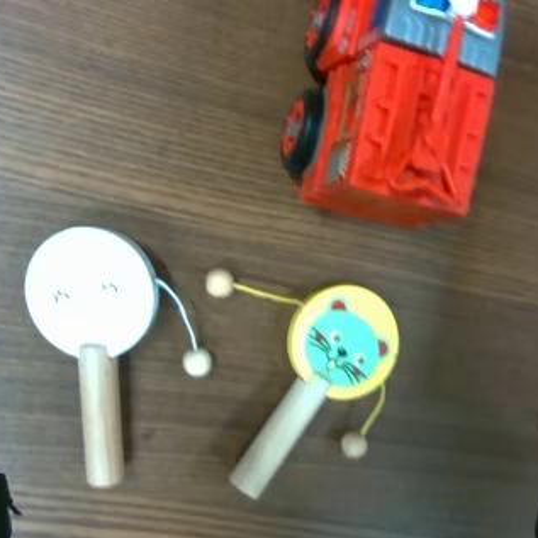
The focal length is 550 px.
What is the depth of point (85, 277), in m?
0.20
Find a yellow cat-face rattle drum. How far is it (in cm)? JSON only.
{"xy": [341, 331], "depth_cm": 24.0}
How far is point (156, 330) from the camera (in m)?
0.23
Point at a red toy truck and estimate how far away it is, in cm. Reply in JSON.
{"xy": [387, 126], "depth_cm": 17.3}
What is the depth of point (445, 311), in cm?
26.1
